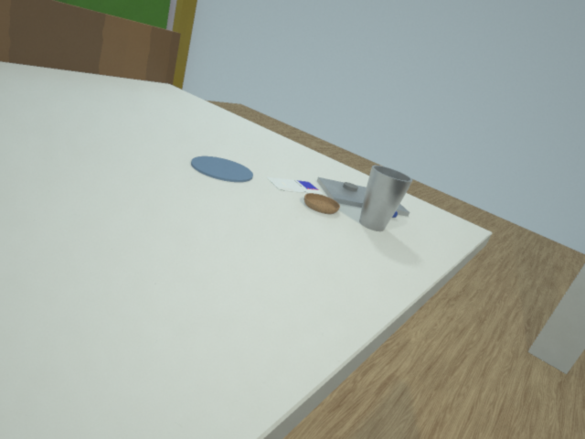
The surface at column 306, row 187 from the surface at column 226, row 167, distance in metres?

0.140

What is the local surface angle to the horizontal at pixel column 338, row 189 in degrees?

1

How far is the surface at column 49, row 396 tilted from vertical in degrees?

90

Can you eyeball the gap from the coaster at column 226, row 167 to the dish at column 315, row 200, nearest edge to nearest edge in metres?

0.092

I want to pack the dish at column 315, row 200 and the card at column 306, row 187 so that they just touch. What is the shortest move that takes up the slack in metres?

0.025

